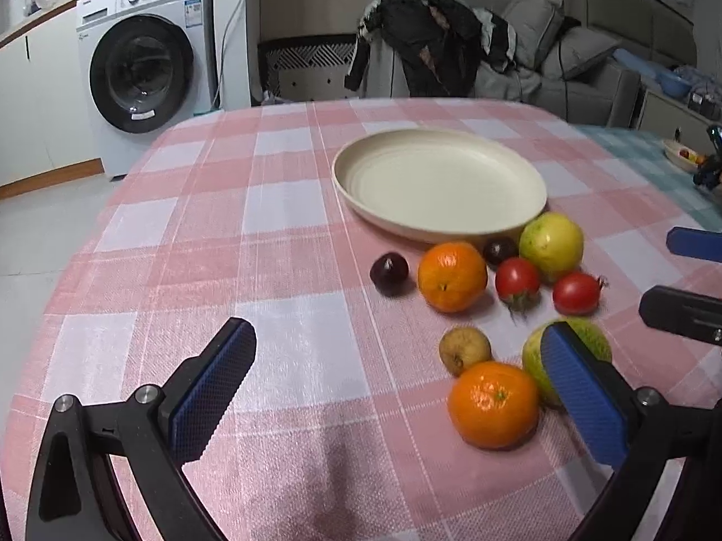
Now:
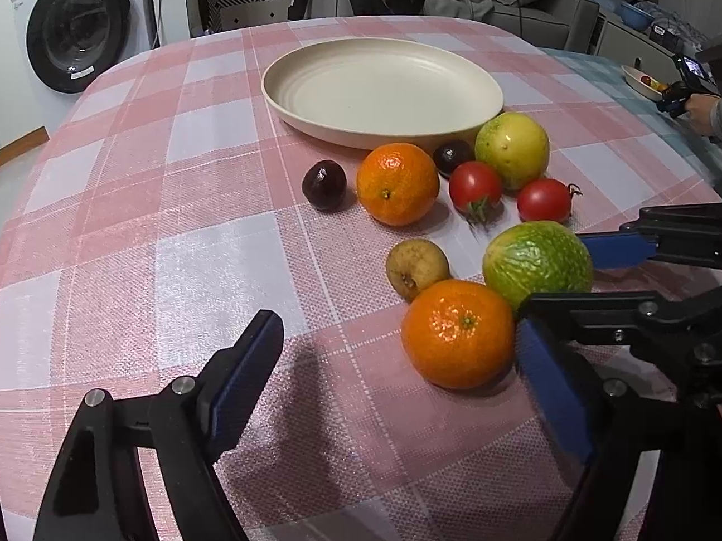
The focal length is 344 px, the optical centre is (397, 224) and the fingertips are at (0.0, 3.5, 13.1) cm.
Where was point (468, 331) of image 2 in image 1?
[500, 403]
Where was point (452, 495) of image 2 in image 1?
[476, 532]
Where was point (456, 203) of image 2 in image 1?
[501, 294]
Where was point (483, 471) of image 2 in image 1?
[504, 514]
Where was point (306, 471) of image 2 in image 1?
[358, 505]
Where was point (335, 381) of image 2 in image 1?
[390, 436]
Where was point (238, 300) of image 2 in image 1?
[310, 365]
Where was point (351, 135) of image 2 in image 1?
[414, 230]
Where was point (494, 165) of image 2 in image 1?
[534, 261]
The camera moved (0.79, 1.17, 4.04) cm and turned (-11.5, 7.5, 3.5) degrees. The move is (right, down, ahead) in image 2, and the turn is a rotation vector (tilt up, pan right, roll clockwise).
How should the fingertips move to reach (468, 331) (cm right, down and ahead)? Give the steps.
Same point in image 1: (500, 403)
Lens distortion: too large to triangulate
Depth by eye ≈ 10.6 cm
Right of the camera ≈ 2.3 cm
Down from the camera ≈ 3.5 cm
Offset = (right, down, depth) - fingertips = (2.3, 3.5, 10.6) - (0.0, 3.5, 13.1) = (2.3, 0.0, -2.5) cm
If I closed now, would that point be between the fingertips? maybe
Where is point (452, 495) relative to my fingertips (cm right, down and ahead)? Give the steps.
Same point in image 1: (476, 532)
Lens distortion: too large to triangulate
Depth by eye ≈ 11.5 cm
Right of the camera ≈ 2.4 cm
Down from the camera ≈ 12.0 cm
Offset = (right, down, depth) - fingertips = (2.4, 12.0, 11.5) - (0.0, 3.5, 13.1) = (2.4, 8.5, -1.6) cm
If I closed now, would that point be between the fingertips? no
